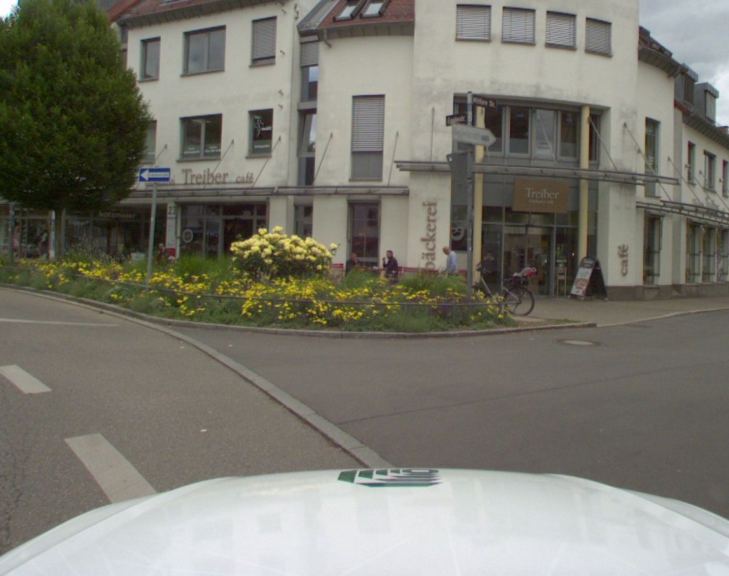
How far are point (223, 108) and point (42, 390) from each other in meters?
17.7

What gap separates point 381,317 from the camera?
10191 millimetres

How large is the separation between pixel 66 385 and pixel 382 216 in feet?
46.4

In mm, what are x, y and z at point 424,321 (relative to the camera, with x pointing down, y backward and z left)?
(517, -10149, -998)

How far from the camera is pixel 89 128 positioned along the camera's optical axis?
688 inches

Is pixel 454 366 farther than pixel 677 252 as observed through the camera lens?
No

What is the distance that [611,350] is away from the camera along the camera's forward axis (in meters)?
9.04

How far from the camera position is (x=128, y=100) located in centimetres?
1809

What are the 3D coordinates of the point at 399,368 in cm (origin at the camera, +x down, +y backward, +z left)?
(90, -715, -41)

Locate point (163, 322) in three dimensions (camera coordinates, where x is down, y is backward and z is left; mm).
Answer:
(539, -10224, 3271)

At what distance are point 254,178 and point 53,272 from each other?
8239 mm

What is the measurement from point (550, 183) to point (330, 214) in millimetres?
7083

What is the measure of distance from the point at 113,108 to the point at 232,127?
15.6 feet

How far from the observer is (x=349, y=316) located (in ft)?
33.2

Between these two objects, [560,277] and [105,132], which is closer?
[105,132]

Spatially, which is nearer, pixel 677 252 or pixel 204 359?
pixel 204 359

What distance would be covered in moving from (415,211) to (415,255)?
1.35 metres

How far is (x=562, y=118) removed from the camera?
2197 centimetres

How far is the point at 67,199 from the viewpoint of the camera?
18.3m

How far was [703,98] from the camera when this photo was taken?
26891 mm

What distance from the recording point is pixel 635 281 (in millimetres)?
20416

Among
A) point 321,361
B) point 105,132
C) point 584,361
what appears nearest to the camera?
point 321,361

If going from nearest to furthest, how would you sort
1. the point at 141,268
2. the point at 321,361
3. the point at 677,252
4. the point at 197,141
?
the point at 321,361 < the point at 141,268 < the point at 677,252 < the point at 197,141
